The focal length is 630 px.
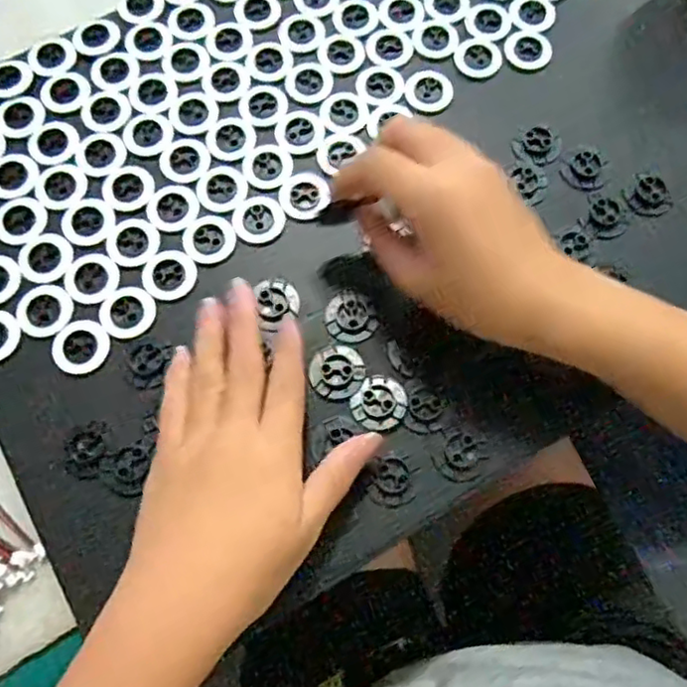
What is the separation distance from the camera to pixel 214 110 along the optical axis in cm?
37.3

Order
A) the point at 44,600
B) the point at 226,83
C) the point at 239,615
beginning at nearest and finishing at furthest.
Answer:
the point at 239,615 < the point at 44,600 < the point at 226,83

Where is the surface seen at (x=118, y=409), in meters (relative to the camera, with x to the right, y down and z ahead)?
(-0.111, 0.033, 0.315)

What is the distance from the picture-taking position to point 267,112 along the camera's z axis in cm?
37.2

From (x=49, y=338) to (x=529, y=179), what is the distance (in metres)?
0.27

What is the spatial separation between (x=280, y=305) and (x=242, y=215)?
0.06m

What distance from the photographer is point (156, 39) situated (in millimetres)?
390

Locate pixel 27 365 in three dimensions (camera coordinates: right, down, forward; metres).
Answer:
(-0.160, 0.011, 0.326)

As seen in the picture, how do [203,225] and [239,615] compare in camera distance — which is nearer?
[239,615]

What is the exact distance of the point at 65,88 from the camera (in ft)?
1.24

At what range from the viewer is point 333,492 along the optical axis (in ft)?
0.93

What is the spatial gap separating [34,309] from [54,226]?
48mm

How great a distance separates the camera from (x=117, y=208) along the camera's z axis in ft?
1.16

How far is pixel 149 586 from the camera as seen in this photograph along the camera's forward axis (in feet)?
0.83

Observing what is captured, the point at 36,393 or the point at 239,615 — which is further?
the point at 36,393

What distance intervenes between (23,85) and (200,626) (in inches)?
12.63

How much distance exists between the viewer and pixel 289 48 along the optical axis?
38.6cm

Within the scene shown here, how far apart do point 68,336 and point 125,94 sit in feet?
0.49

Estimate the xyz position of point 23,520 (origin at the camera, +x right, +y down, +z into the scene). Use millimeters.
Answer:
(-153, 85, 306)

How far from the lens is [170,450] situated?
0.926 ft

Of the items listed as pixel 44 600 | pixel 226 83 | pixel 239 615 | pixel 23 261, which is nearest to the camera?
pixel 239 615

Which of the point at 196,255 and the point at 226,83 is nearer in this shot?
the point at 196,255

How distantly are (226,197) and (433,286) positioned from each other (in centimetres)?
14.0
